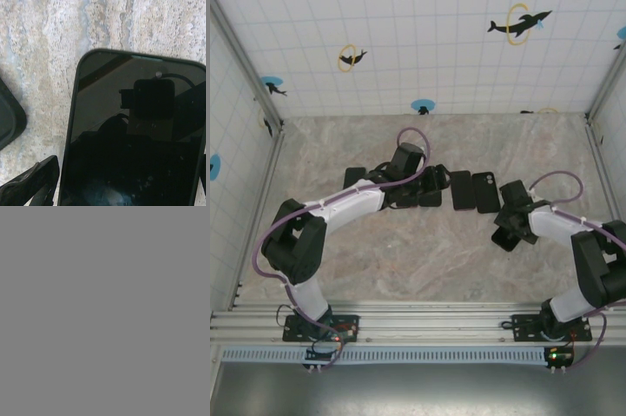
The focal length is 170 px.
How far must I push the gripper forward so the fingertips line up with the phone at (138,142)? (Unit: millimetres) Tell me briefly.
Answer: 6 mm.
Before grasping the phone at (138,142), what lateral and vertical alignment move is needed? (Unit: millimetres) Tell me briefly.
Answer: 4 mm right and 11 mm up.
